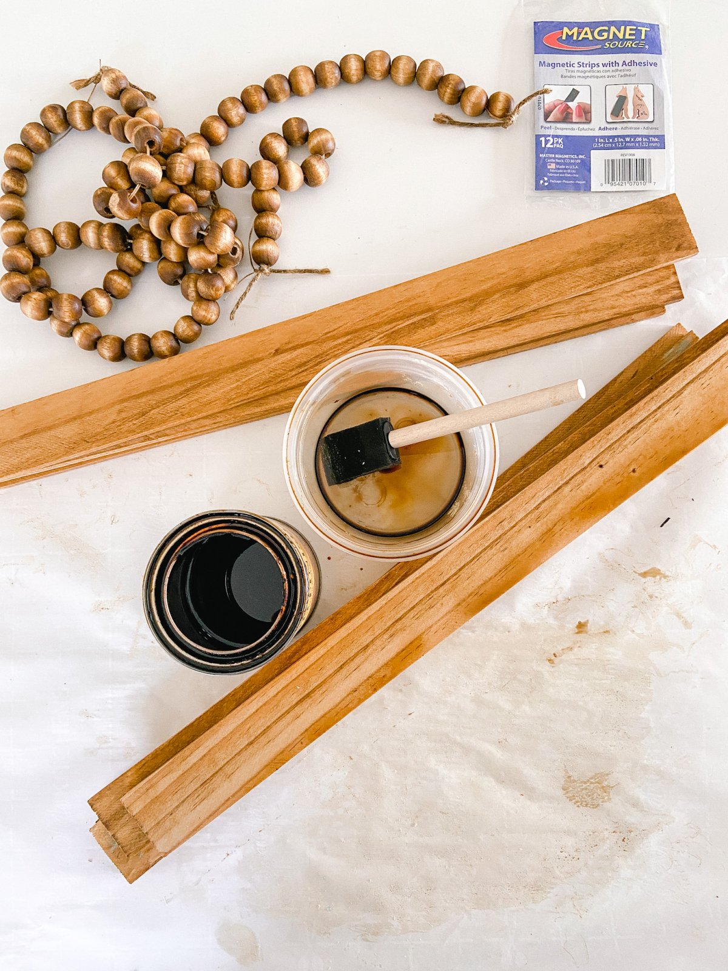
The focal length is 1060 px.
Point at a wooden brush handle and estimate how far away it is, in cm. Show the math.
Pixel: (488, 414)
Edge pixels: (389, 441), (583, 386)
Size in the image = sqrt((583 - 389)^2 + (441 - 386)^2) = 202 px
Actual size: about 8.5 cm
Distance = focal length * actual size / size in the image = 1060 * 8.5 / 202 = 44.6 cm
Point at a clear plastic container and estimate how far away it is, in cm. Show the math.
Pixel: (369, 378)
Edge pixels: (332, 362), (451, 542)
Size in the image = sqrt((451 - 332)^2 + (542 - 362)^2) = 216 px
Actual size: about 10.4 cm
Distance = focal length * actual size / size in the image = 1060 * 10.4 / 216 = 51.0 cm
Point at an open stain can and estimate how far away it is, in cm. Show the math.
Pixel: (229, 590)
Edge pixels: (150, 622), (315, 554)
Size in the image = sqrt((315 - 150)^2 + (622 - 554)^2) = 178 px
Actual size: about 8.9 cm
Distance = focal length * actual size / size in the image = 1060 * 8.9 / 178 = 53.0 cm
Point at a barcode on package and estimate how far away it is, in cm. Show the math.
Pixel: (627, 171)
Edge pixels: (591, 172), (664, 169)
Size in the image = sqrt((664 - 591)^2 + (172 - 169)^2) = 73 px
Actual size: about 4.1 cm
Distance = focal length * actual size / size in the image = 1060 * 4.1 / 73 = 59.5 cm
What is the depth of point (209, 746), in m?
0.54
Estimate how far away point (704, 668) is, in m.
0.58
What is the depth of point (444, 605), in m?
0.55
